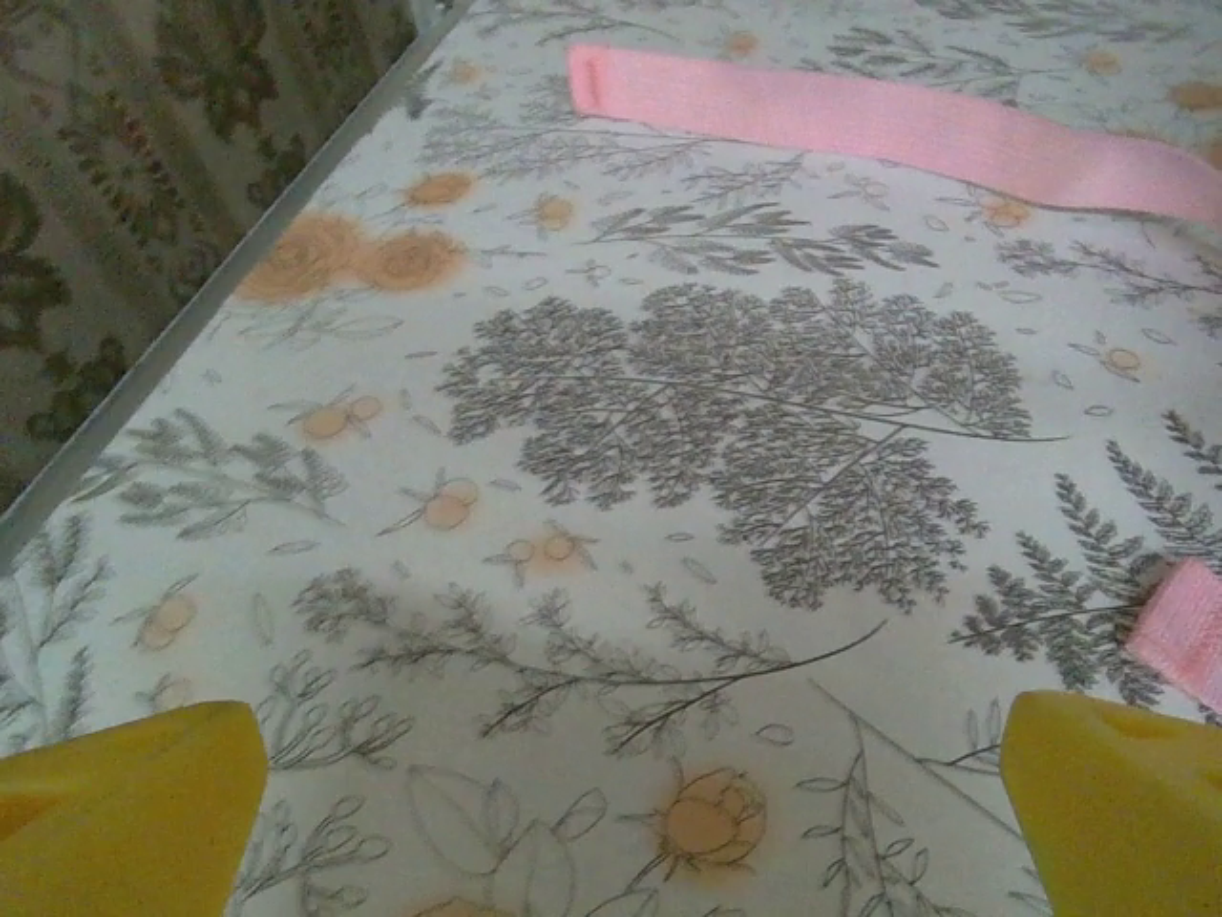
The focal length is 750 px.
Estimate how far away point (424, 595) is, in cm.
17.0
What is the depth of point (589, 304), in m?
0.223
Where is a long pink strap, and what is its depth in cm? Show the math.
Pixel: (1007, 151)
Edge pixels: (891, 159), (906, 86)
Apparent span = sqrt((906 - 891)^2 + (159 - 86)^2) = 75 px
True span ≈ 2.3 cm
Depth = focal length * true span / apparent span = 750 * 2.3 / 75 = 23.0 cm
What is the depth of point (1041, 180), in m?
0.230
